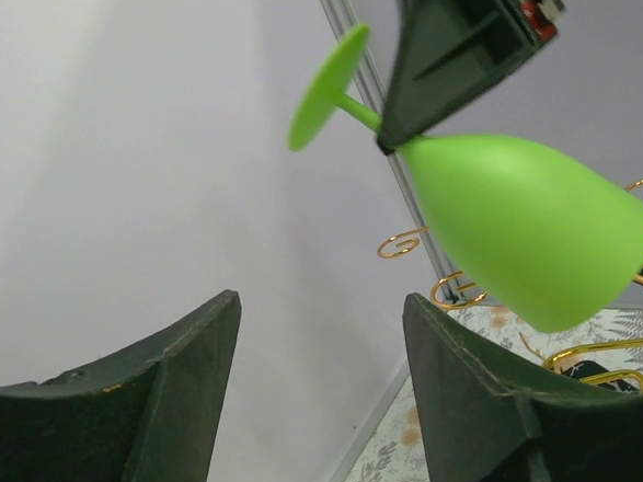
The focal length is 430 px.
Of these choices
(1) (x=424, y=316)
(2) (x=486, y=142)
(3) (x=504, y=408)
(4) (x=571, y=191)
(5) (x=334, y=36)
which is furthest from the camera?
(5) (x=334, y=36)

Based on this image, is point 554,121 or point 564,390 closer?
point 564,390

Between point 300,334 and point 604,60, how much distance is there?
0.543m

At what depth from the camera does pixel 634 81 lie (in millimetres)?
539

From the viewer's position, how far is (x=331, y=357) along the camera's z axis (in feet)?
2.106

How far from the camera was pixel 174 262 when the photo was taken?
48.4cm

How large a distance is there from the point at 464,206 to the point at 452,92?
0.061 metres

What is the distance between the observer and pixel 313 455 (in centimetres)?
60.1

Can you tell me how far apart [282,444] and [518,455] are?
0.562m

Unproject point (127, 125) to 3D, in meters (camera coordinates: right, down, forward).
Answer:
(-0.212, -0.126, 0.467)

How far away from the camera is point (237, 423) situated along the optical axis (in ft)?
1.699

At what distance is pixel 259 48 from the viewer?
602 mm

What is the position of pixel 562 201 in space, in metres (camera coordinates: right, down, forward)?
(0.106, -0.018, 0.185)

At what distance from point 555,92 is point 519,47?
0.476m

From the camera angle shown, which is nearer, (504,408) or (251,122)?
(504,408)

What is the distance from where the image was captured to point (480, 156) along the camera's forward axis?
0.664 ft

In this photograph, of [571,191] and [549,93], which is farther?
[549,93]

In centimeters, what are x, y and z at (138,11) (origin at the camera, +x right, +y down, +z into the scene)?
(-21.0, -26.4, 49.2)

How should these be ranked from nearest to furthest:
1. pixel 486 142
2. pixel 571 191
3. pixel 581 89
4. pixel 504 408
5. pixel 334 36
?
1. pixel 504 408
2. pixel 571 191
3. pixel 486 142
4. pixel 581 89
5. pixel 334 36

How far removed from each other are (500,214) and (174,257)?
0.384 metres

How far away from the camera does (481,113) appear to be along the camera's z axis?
67.4 cm

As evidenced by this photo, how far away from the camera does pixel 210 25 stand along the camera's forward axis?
1.814 ft

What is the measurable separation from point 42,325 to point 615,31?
0.721 m
